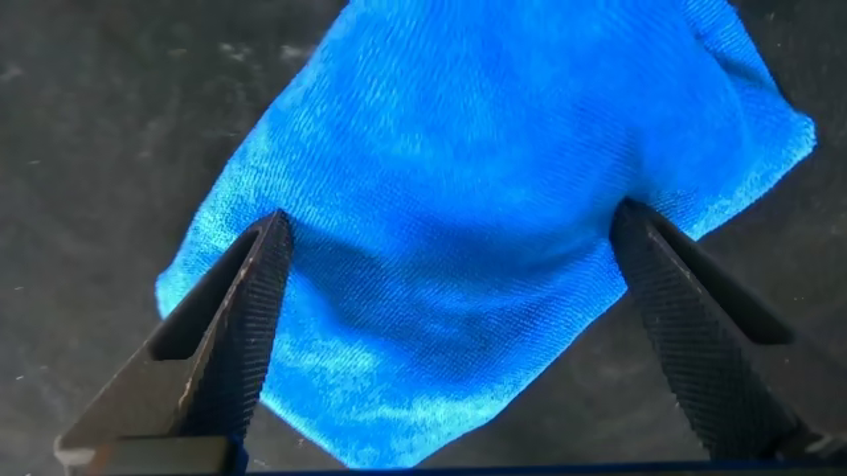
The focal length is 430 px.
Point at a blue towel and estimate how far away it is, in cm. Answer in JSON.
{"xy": [474, 118], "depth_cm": 11.0}
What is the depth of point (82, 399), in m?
0.216
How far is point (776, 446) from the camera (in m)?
0.067
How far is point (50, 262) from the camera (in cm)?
17.2
